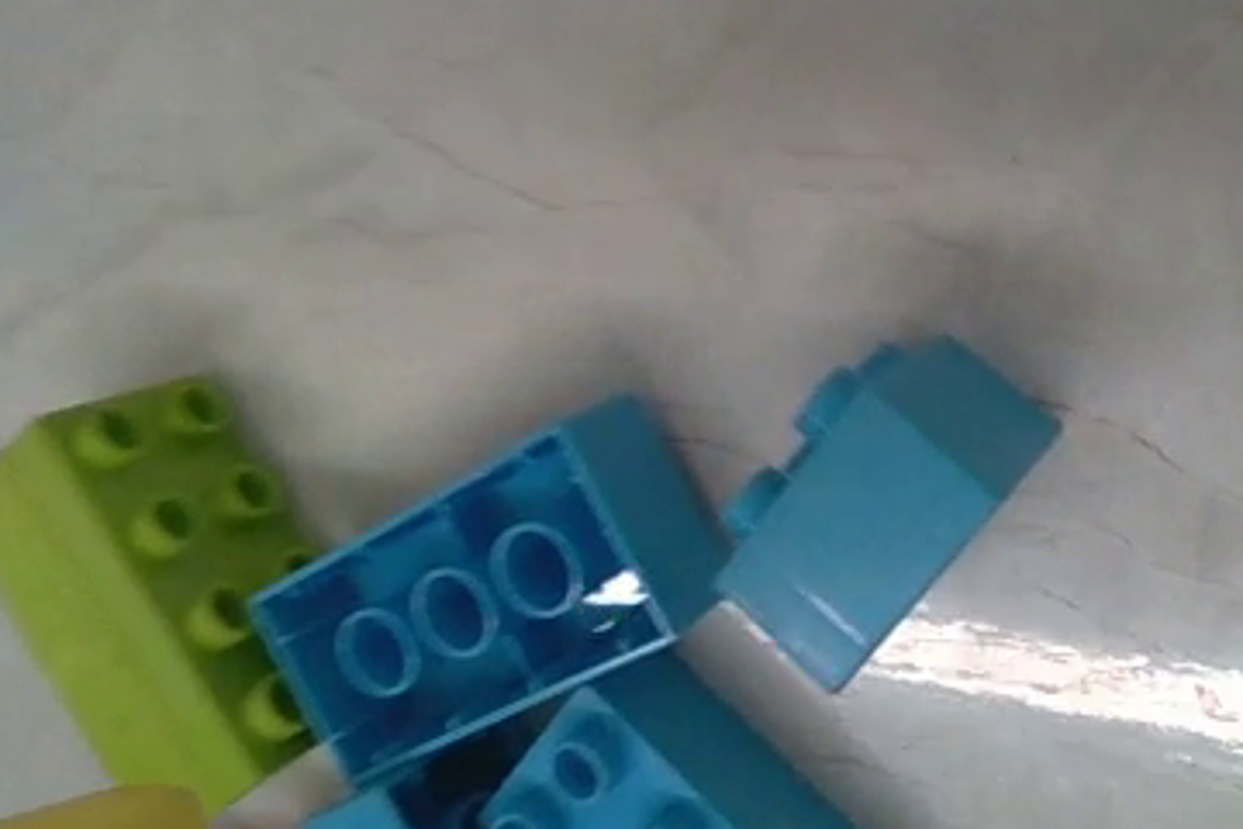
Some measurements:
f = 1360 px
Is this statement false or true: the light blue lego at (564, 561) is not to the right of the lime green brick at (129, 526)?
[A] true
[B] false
[B]
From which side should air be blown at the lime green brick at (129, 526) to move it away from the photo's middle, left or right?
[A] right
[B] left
[A]
